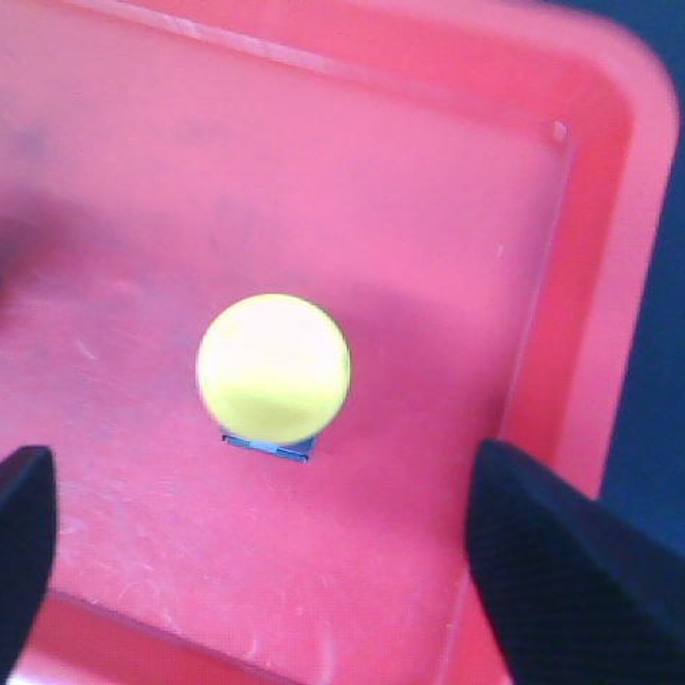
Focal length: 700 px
- Is the red tray at (434, 170) less than 27cm from where the fingers end? Write 1 for yes and 0 for no.
= 1
